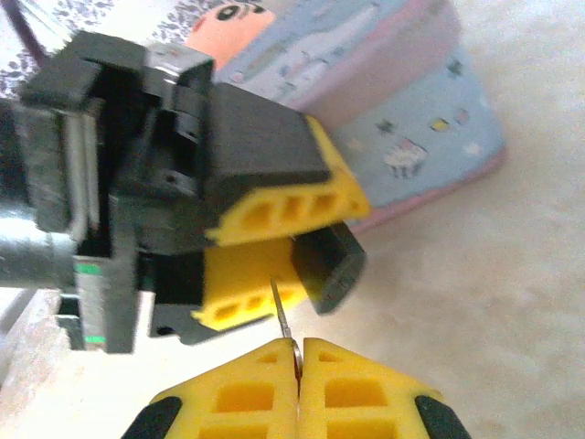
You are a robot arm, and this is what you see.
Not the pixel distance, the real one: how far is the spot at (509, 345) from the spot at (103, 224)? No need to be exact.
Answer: About 0.13 metres.
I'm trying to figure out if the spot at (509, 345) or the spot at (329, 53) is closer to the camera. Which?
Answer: The spot at (509, 345).
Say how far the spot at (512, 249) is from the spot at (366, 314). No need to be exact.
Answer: About 0.06 metres.
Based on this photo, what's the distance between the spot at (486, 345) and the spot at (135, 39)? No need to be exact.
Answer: About 0.74 metres.
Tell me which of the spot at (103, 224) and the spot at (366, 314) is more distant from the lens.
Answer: The spot at (366, 314).
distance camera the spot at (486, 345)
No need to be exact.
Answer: About 0.12 metres.
